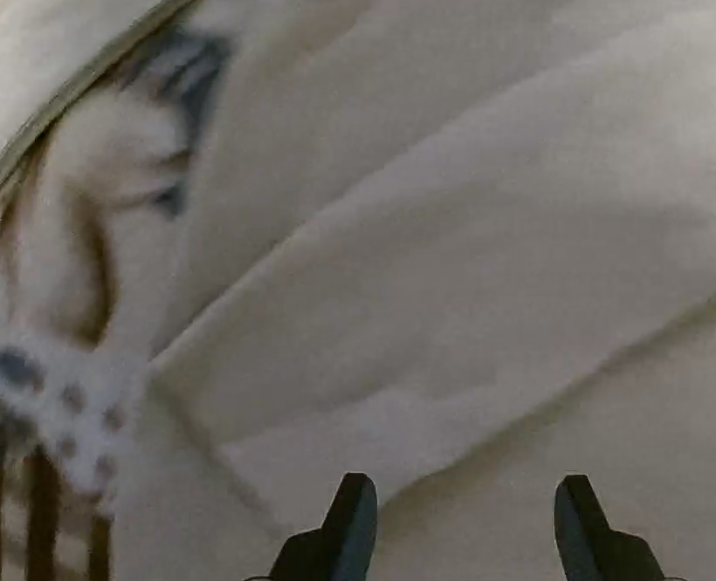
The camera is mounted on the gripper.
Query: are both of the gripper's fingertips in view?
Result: yes, two dark fingertips show at the bottom edge.
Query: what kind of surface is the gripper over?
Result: pale, creased fabric
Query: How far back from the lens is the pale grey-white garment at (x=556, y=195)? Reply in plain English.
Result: As far as I can tell, the pale grey-white garment at (x=556, y=195) is 166 millimeters from the camera.
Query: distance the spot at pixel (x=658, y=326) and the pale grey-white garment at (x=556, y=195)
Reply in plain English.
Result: The estimated distance from the pale grey-white garment at (x=556, y=195) to the spot at pixel (x=658, y=326) is 55 millimeters.
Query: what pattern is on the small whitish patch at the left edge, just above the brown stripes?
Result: dots
